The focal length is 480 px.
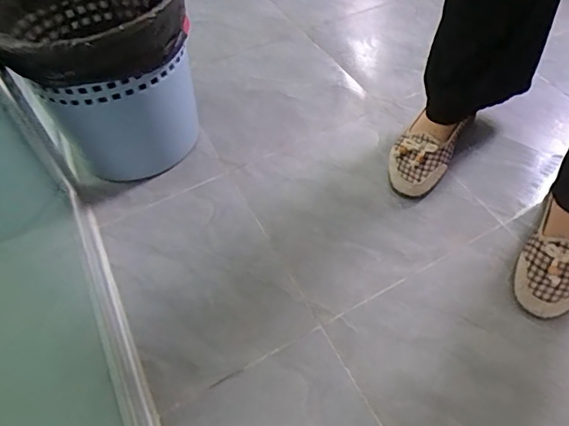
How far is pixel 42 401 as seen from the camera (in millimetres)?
713

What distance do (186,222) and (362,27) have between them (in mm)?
618

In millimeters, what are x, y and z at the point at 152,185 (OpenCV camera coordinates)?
(-209, -46, 791)

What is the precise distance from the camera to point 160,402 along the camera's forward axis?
22.72 inches

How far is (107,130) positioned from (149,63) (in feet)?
0.453

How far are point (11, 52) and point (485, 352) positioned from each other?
2.219ft

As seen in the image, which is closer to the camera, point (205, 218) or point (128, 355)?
point (128, 355)

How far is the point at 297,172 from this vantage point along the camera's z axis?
0.789 meters

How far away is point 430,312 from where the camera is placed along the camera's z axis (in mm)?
613

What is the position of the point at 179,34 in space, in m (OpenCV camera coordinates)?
(-0.147, -0.253, 0.676)

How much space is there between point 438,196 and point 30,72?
588 millimetres

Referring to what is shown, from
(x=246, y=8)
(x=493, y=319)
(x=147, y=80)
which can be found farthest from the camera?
(x=246, y=8)

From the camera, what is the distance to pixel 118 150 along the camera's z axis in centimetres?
78.6

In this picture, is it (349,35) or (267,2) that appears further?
(267,2)

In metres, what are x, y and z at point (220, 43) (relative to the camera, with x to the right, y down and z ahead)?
(-0.142, -0.380, 1.067)

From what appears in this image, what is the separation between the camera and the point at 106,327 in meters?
0.643

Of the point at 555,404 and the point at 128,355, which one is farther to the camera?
the point at 128,355

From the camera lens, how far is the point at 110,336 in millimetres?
632

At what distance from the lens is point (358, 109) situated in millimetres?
881

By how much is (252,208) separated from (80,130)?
10.95 inches

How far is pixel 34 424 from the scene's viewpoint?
70.8cm

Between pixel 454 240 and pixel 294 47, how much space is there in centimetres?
57.2

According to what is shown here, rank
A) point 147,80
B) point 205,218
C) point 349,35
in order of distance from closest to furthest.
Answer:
point 147,80, point 205,218, point 349,35
